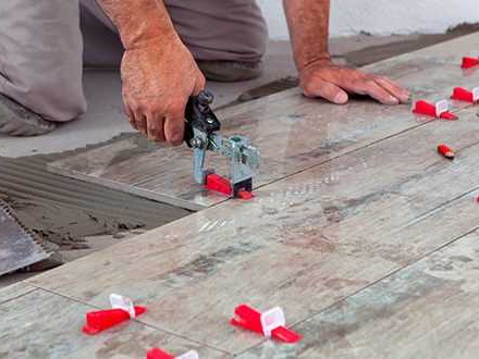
Query: farther from camera: the metal tool at (217, 144) or the red leveling wedge at (265, 323)?
Result: The metal tool.
